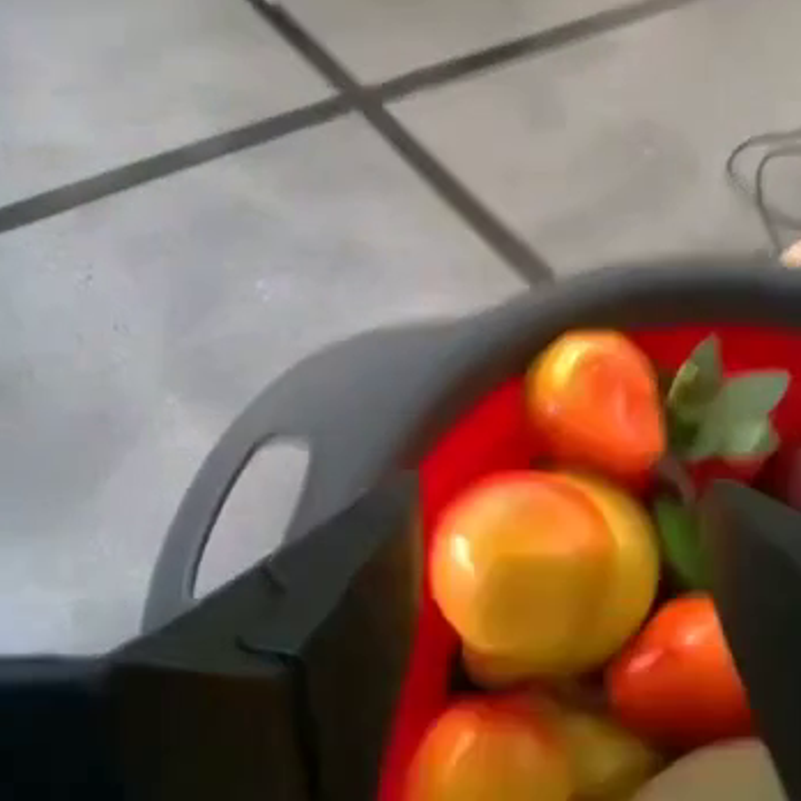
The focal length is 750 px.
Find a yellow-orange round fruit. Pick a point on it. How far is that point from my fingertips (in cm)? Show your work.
Where the fingertips would meet: at (566, 523), depth ≈ 11.0 cm
Yellow-orange round fruit: at (489, 753), depth ≈ 13.0 cm
Ahead = object depth - fingertip depth = 13.0 - 11.0 = 2.0 cm
Right of the fingertips ≈ -1.2 cm
Down from the fingertips ≈ 4.4 cm
Total distance = √(ahead² + right² + down²) = √(2.0² + (-1.2)² + 4.4²) = 5.0 cm
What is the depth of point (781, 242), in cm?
180.8
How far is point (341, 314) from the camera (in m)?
1.480
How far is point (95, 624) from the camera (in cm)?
108.2
